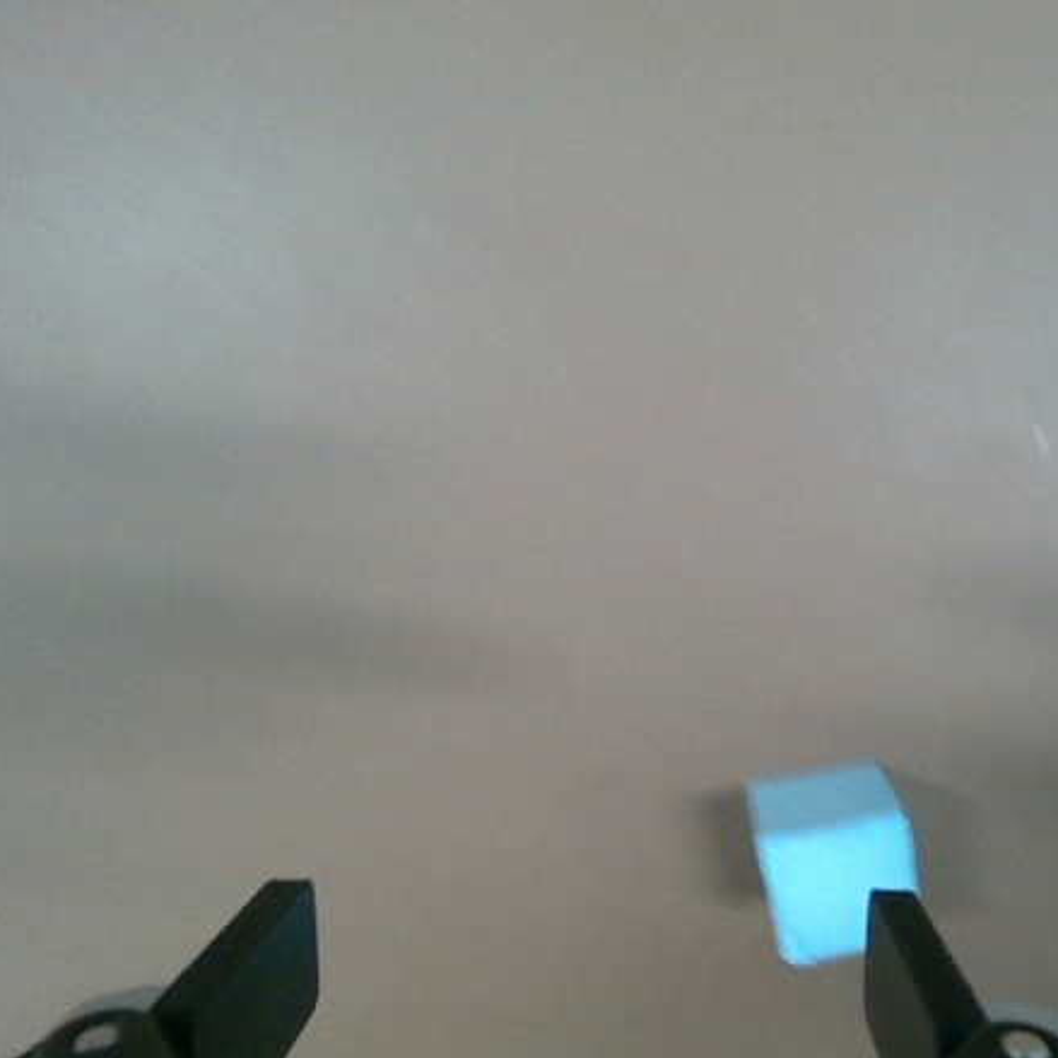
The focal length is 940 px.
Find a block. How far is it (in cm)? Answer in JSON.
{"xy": [835, 859], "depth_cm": 37.8}
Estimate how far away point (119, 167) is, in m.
0.386
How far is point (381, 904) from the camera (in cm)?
44.2
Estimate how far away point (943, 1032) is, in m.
0.114
